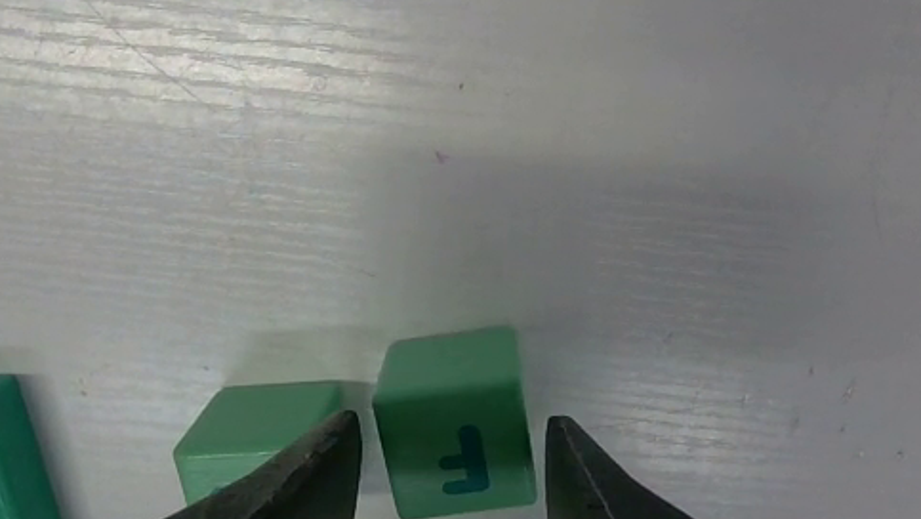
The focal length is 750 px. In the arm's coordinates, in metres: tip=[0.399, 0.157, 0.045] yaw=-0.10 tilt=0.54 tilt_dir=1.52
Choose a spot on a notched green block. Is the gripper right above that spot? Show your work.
Notched green block: pixel (450, 399)
Where the gripper would land: (449, 430)
Offset right in the picture ≈ 0.000 m
Offset up in the picture ≈ 0.007 m
Picture right, in the arm's axes = (cos(yaw), sin(yaw)) = (cos(-0.10), sin(-0.10)) = (0.995, -0.100)
Picture up, in the arm's axes = (-sin(yaw), cos(yaw)) = (0.100, 0.995)
Move = offset right × picture right + offset up × picture up = 0.000 × (0.995, -0.100) + 0.007 × (0.100, 0.995) = (0.001, 0.007) m
Target = tip + move = (0.399, 0.157) + (0.001, 0.007) = (0.400, 0.164) m
Length of the move = √(0.001² + 0.007²) = 0.007 m
Lined up (within 0.02 m)? 0.007 < 0.02, so yes
